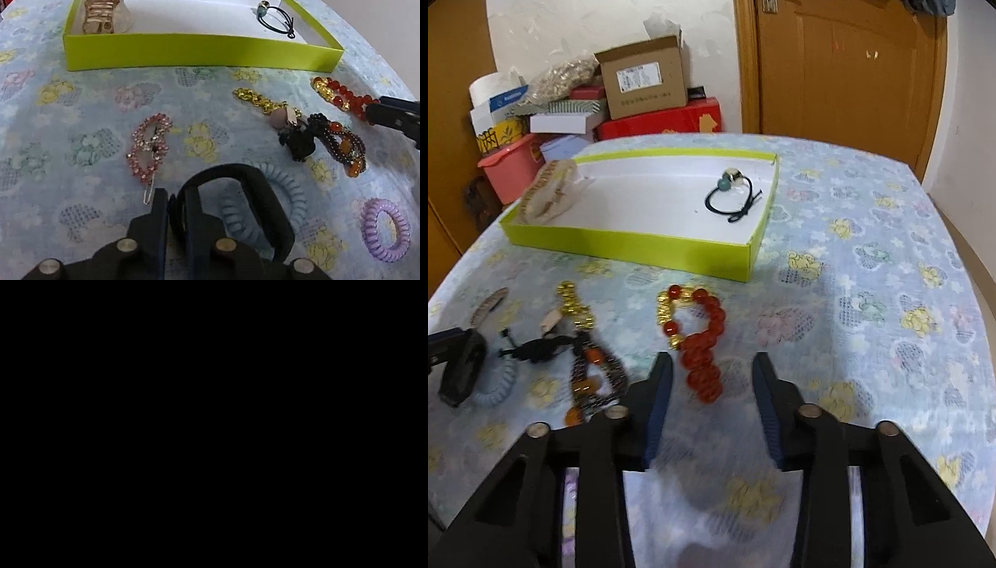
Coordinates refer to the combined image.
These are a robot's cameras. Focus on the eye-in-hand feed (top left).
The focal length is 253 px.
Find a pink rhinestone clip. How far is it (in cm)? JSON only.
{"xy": [147, 147], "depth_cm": 15.3}
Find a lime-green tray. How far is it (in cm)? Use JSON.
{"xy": [203, 51], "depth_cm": 20.1}
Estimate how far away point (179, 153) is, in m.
0.154
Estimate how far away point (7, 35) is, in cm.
22.1
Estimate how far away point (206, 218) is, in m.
0.091
